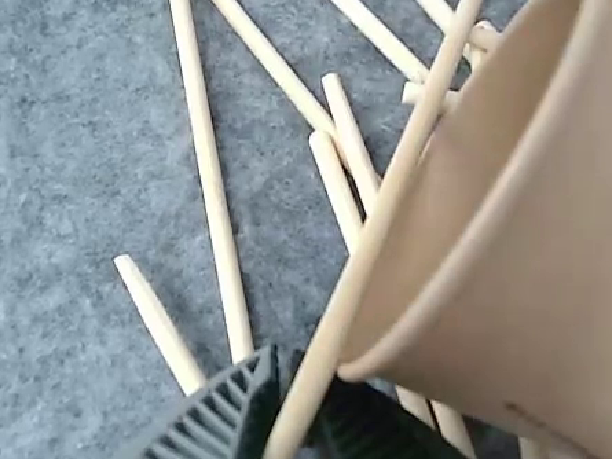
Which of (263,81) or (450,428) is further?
(263,81)

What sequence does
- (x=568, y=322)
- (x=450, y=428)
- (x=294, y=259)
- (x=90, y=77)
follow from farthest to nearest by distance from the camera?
1. (x=90, y=77)
2. (x=294, y=259)
3. (x=450, y=428)
4. (x=568, y=322)

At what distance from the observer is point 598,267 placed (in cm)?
7.5

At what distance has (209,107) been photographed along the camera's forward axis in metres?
0.176

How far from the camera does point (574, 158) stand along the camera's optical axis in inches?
2.91

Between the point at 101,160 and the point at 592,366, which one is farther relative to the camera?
the point at 101,160

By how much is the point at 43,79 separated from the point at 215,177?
0.061 meters

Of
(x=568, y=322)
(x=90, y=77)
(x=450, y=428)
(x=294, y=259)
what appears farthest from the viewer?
(x=90, y=77)

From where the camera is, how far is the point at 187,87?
0.176m

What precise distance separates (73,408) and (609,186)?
0.133 metres

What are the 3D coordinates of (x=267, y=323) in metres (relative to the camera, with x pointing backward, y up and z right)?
(-0.156, -0.024, -0.010)

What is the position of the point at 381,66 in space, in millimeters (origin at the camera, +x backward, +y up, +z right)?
(-175, 45, 21)

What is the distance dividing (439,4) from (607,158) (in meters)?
0.114

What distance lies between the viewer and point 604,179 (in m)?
0.074

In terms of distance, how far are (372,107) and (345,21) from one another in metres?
0.028

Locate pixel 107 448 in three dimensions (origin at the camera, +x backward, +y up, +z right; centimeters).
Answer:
(-15.0, -5.3, -4.8)

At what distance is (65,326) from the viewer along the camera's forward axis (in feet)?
0.528

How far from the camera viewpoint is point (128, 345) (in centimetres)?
15.8

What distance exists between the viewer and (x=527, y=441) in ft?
0.458

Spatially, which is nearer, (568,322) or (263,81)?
(568,322)

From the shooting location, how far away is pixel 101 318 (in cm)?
16.1

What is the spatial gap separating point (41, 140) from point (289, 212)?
7.3cm
